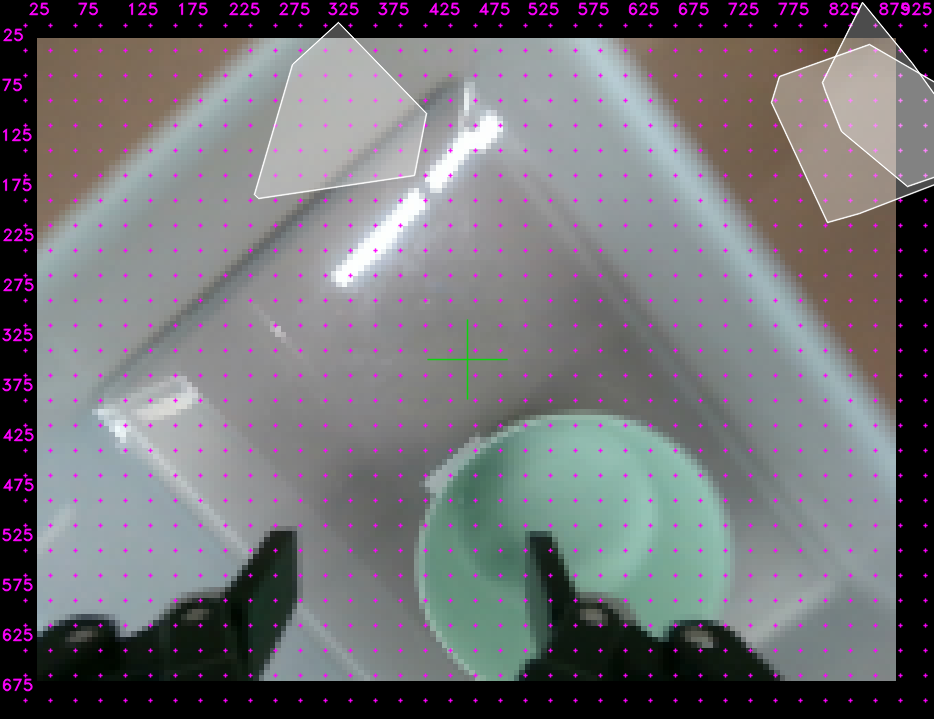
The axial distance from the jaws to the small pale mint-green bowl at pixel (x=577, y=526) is 9 cm.
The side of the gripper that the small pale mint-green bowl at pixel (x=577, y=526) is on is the right.
